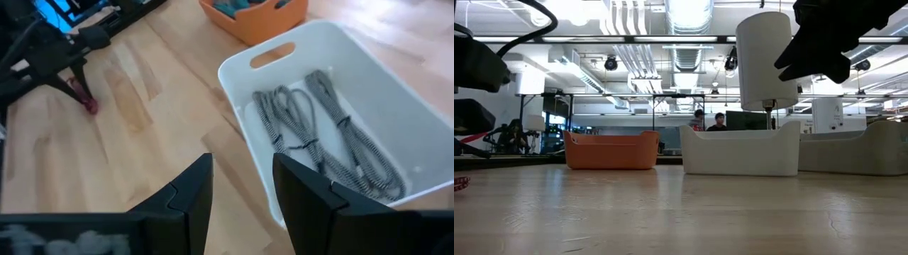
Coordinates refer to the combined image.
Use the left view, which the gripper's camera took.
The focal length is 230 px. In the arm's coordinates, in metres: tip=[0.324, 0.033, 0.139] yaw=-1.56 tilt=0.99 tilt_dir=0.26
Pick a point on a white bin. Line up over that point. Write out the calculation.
White bin: pixel (234, 71)
Spot straight below the gripper: (292, 224)
Offset right in the image ≈ -0.034 m
Offset up in the image ≈ 0.159 m
Image right, in the arm's axes = (cos(yaw), sin(yaw)) = (cos(-1.56), sin(-1.56)) = (0.011, -1.000)
Image up, in the arm's axes = (-sin(yaw), cos(yaw)) = (1.000, 0.011)
Move = offset right * image right + offset up * image up = -0.034 * (0.011, -1.000) + 0.159 * (1.000, 0.011) = (0.159, 0.036) m
Goal = tip + move = (0.324, 0.033) + (0.159, 0.036) = (0.483, 0.069) m
Distance to move = sqrt(0.159^2 + 0.036^2) = 0.163 m
Lined up before moving (within 0.02 m)? 0.163 >= 0.02, so no
